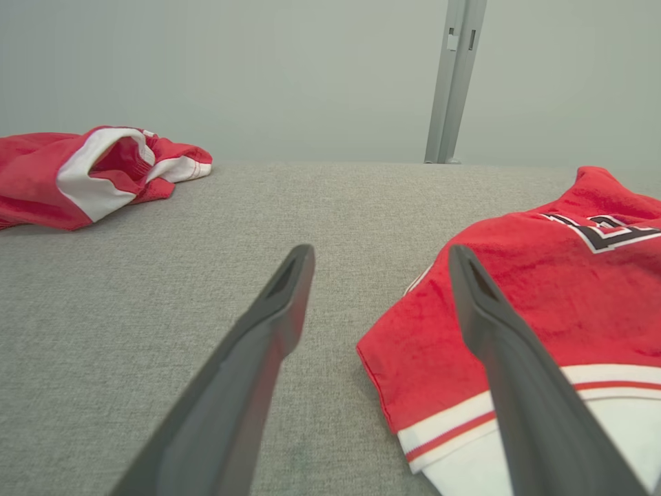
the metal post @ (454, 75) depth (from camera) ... 594 mm
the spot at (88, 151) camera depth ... 261 mm
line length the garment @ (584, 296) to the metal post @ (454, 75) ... 556 mm
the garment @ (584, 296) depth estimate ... 172 mm
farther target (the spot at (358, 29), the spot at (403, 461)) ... The spot at (358, 29)
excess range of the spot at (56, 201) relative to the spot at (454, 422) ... 109 mm
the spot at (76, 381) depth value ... 182 mm
